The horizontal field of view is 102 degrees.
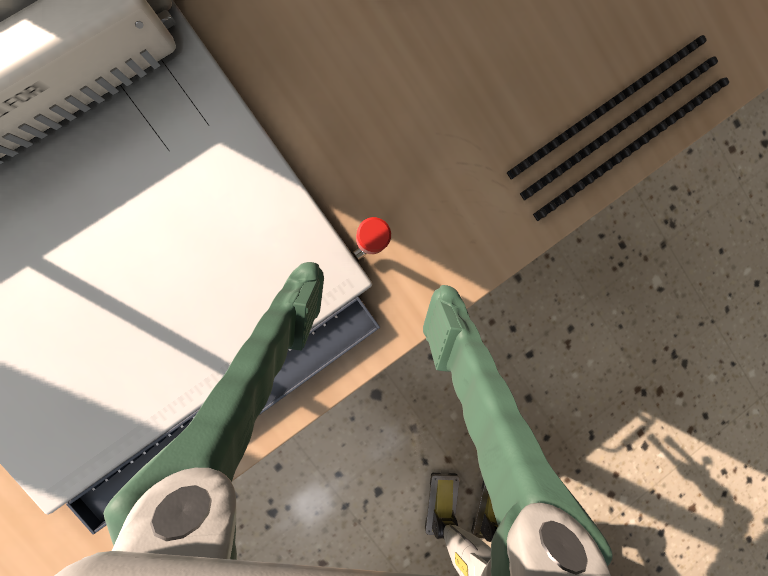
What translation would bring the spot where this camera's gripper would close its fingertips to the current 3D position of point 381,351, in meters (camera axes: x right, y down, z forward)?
(0.002, 0.062, 0.167)

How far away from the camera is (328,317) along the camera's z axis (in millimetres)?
318

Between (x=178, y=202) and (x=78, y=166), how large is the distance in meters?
0.091

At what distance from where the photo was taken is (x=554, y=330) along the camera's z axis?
1.203 meters

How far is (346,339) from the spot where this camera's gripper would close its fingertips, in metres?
0.165

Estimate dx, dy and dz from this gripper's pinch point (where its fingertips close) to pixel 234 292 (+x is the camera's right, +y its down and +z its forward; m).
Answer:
(-0.141, -0.003, 0.129)

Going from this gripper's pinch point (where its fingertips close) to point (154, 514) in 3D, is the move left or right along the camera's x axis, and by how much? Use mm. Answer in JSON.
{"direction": "left", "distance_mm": 37}

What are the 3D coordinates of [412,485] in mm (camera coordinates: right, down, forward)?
(106, 735, 1164)

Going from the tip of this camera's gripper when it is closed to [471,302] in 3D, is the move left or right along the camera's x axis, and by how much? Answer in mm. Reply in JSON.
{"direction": "right", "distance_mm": 103}

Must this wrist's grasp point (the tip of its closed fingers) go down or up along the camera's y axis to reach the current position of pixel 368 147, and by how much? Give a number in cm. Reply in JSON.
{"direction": "up", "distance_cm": 15.8}

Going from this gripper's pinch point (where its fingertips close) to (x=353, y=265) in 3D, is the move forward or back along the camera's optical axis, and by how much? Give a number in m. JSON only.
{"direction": "forward", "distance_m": 0.140}

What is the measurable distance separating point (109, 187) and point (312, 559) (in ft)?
4.487

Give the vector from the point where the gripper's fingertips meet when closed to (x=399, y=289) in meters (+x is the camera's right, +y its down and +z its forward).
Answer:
(0.022, -0.006, 0.167)

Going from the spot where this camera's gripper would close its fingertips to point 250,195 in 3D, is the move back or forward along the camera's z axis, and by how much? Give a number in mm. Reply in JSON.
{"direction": "forward", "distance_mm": 127}

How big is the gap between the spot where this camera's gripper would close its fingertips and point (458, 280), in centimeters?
19.5

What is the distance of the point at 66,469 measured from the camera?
11.60 inches

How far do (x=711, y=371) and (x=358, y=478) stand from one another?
1489mm

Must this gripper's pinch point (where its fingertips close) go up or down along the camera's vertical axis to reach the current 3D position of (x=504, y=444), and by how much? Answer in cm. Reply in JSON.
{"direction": "down", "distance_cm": 3.8}

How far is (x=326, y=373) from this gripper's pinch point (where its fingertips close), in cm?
19.1

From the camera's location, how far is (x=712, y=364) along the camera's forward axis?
1.284 metres
